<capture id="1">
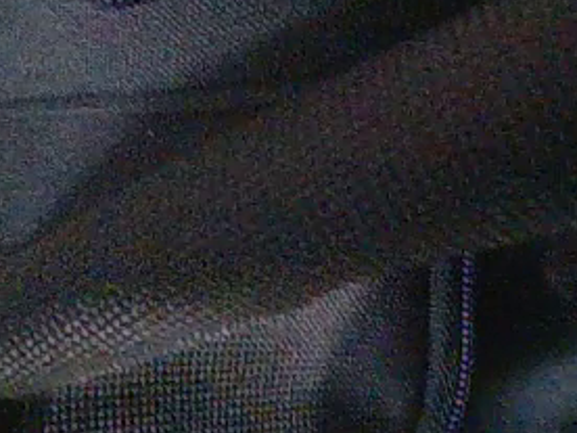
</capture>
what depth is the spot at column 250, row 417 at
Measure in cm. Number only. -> 11.3
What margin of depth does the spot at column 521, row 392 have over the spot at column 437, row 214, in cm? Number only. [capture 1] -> 2.6
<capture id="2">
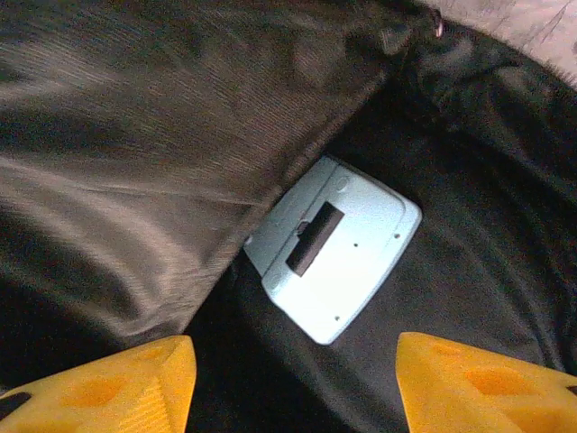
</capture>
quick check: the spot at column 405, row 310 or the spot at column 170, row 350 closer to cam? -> spot at column 170, row 350
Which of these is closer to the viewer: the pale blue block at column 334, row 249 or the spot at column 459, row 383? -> spot at column 459, row 383
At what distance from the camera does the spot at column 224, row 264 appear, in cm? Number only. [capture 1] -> 8.8
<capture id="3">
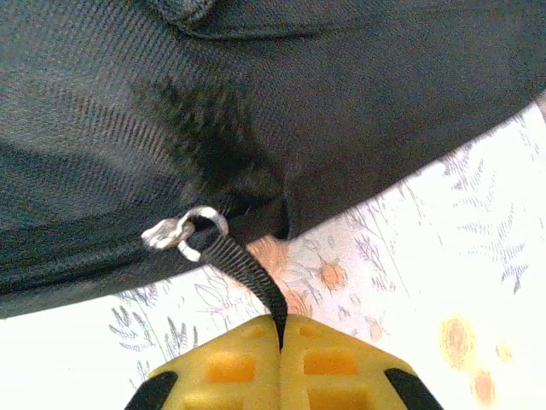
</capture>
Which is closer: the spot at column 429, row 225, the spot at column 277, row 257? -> spot at column 277, row 257
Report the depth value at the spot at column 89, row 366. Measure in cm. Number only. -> 14.3
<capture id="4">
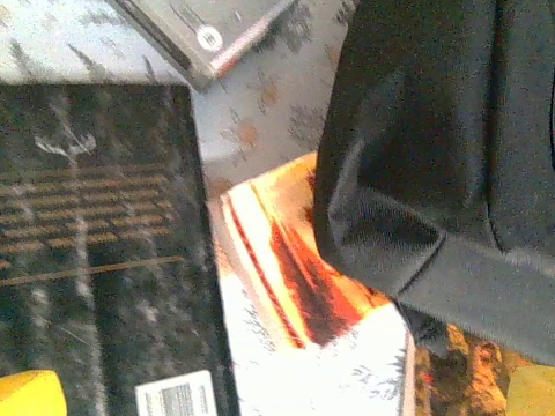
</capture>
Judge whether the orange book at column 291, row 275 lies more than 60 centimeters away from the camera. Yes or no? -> no
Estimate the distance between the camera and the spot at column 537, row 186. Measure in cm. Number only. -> 16.4
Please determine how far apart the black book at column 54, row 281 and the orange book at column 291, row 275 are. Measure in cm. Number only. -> 12.4
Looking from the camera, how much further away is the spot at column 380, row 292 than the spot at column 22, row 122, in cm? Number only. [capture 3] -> 9.2
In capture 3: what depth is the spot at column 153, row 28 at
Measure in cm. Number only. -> 13.4
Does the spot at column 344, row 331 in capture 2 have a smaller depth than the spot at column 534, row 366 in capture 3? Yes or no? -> yes
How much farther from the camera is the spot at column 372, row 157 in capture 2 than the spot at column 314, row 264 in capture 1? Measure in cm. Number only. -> 16.0
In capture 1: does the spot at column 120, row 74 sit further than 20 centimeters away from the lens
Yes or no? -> no
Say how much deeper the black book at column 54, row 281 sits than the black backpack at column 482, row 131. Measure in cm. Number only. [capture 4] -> 5.4
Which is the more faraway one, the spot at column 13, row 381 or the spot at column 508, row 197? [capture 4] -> spot at column 508, row 197
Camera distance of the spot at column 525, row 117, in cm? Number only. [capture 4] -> 16.7
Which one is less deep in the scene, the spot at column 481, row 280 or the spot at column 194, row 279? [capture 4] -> spot at column 481, row 280
